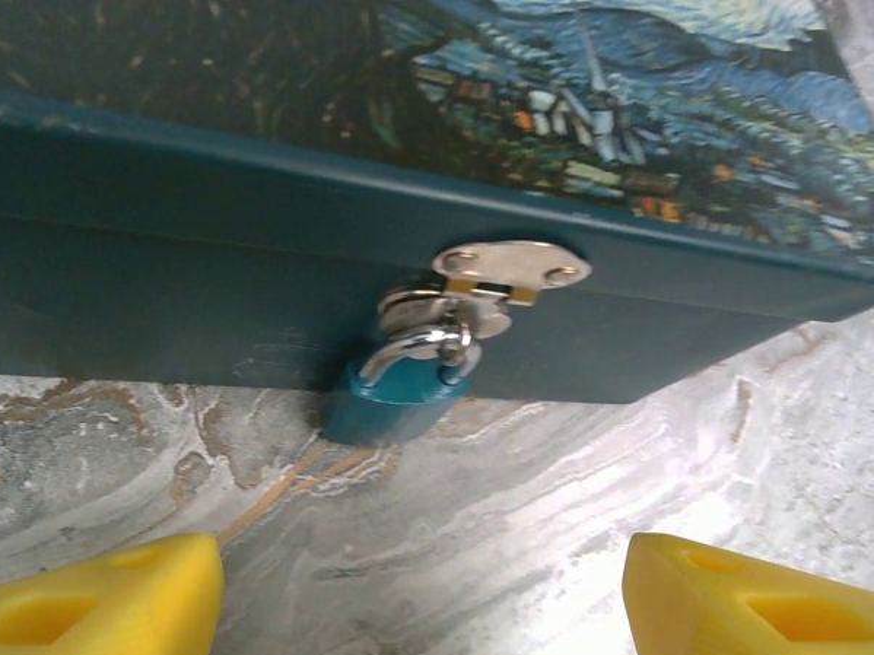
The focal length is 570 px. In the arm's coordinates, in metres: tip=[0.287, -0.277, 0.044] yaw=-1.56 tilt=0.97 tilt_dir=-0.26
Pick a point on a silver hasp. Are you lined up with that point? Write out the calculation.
Silver hasp: at (509, 269)
Going straight down, the gripper lands at: (371, 581)
Error right in the image: about -0.001 m
Error up in the image: about 0.034 m
Image right, in the arm's axes = (cos(yaw), sin(yaw)) = (cos(-1.56), sin(-1.56)) = (0.011, -1.000)
Image up, in the arm's axes = (-sin(yaw), cos(yaw)) = (1.000, 0.011)
Move = error right * image right + error up * image up = -0.001 * (0.011, -1.000) + 0.034 * (1.000, 0.011) = (0.034, 0.001) m
Target = tip + move = (0.287, -0.277) + (0.034, 0.001) = (0.321, -0.276) m
Distance to move = sqrt(0.034^2 + 0.001^2) = 0.034 m
Lined up (within 0.02 m)? 0.034 >= 0.02, so no
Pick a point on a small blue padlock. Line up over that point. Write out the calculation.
Small blue padlock: at (396, 397)
Going straight down, the gripper lands at: (371, 581)
Error right in the image: about -0.004 m
Error up in the image: about 0.029 m
Image right, in the arm's axes = (cos(yaw), sin(yaw)) = (cos(-1.56), sin(-1.56)) = (0.011, -1.000)
Image up, in the arm's axes = (-sin(yaw), cos(yaw)) = (1.000, 0.011)
Move = error right * image right + error up * image up = -0.004 * (0.011, -1.000) + 0.029 * (1.000, 0.011) = (0.029, 0.004) m
Target = tip + move = (0.287, -0.277) + (0.029, 0.004) = (0.316, -0.273) m
Distance to move = sqrt(0.029^2 + 0.004^2) = 0.029 m
Lined up before moving (within 0.02 m)? 0.029 >= 0.02, so no
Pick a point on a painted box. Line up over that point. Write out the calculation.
Painted box: at (159, 248)
Going straight down, the gripper lands at: (371, 581)
Error right in the image: about -0.046 m
Error up in the image: about 0.034 m
Image right, in the arm's axes = (cos(yaw), sin(yaw)) = (cos(-1.56), sin(-1.56)) = (0.011, -1.000)
Image up, in the arm's axes = (-sin(yaw), cos(yaw)) = (1.000, 0.011)
Move = error right * image right + error up * image up = -0.046 * (0.011, -1.000) + 0.034 * (1.000, 0.011) = (0.033, 0.046) m
Target = tip + move = (0.287, -0.277) + (0.033, 0.046) = (0.320, -0.231) m
Distance to move = sqrt(0.033^2 + 0.046^2) = 0.057 m
Lined up before moving (within 0.02 m)? 0.057 >= 0.02, so no
